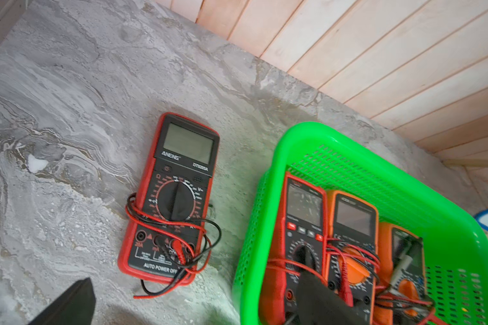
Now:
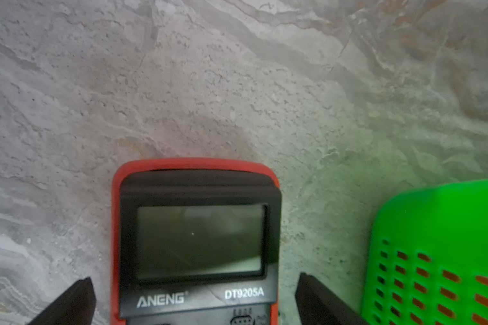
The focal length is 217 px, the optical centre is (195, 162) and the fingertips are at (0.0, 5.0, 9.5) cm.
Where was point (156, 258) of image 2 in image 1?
[171, 142]
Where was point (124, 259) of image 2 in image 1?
[160, 138]
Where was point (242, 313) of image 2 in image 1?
[198, 176]
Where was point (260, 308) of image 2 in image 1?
[205, 177]
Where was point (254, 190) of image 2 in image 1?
[210, 134]
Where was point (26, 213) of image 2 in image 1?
[115, 124]
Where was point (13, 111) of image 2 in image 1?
[122, 86]
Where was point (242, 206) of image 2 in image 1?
[205, 137]
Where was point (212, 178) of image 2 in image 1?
[196, 124]
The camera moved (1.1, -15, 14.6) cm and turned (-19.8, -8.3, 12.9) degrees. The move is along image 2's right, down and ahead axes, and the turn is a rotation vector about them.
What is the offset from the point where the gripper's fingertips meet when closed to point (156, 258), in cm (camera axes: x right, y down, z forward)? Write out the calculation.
Match in image 1: (171, 142)
Lens distortion: small
With the camera's turn undone = (171, 142) rotated by (19.8, 8.3, -12.9) degrees = (189, 65)
Parallax in y = 65 − 258 = -193 px
Pixels from centre = 65 − 162 = -97 px
Depth = (focal length × move down − pixels from centre × move ahead) ÷ parallax = (217 × (-15) − (-97) × 14.6) ÷ (-193) = (-3255 − (-1416.2)) ÷ (-193) = -1838.8 ÷ (-193) = 9.5 cm
Right of the camera ≈ -1.7 cm
Down from the camera ≈ 3.9 cm
Offset = (right, down, depth) − fingertips = (-1.7, 3.9, 9.5) − (0.0, 5.0, 9.5) = (-1.7, -1.1, 0.0) cm
If I closed now, would that point be between the fingertips? maybe
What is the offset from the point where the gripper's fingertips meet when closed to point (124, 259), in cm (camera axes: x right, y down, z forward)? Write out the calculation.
Match in image 1: (160, 138)
Lens distortion: small
With the camera's turn undone = (160, 138) rotated by (19.8, 8.3, -12.9) degrees = (176, 63)
Parallax in y = 63 − 259 = -196 px
Pixels from centre = 63 − 162 = -99 px
Depth = (focal length × move down − pixels from centre × move ahead) ÷ parallax = (217 × (-15) − (-99) × 14.6) ÷ (-196) = (-3255 − (-1445.4)) ÷ (-196) = -1809.6 ÷ (-196) = 9.2 cm
Right of the camera ≈ -3.0 cm
Down from the camera ≈ 3.8 cm
Offset = (right, down, depth) − fingertips = (-3.0, 3.8, 9.2) − (0.0, 5.0, 9.5) = (-3.0, -1.2, -0.3) cm
If I closed now, would that point be between the fingertips? maybe
